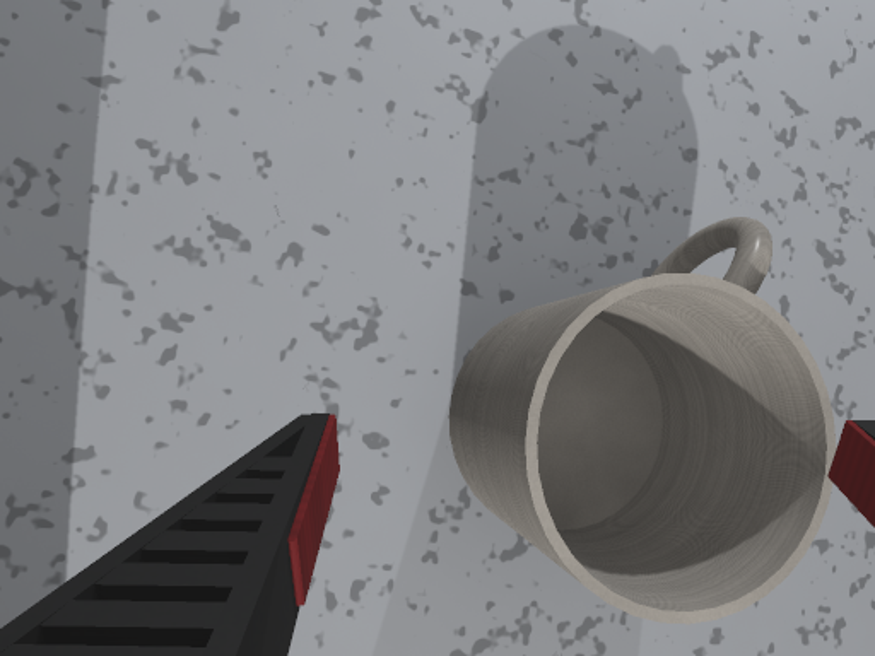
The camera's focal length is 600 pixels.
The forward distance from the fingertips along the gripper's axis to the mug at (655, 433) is 4.6 inches.
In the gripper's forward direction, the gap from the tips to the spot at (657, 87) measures 7.4 inches.
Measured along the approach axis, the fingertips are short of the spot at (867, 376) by 5.9 inches.
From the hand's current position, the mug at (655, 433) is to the right.
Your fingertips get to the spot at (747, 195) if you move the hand 4.2 inches to the right, 0.3 inches up and 6.9 inches forward.
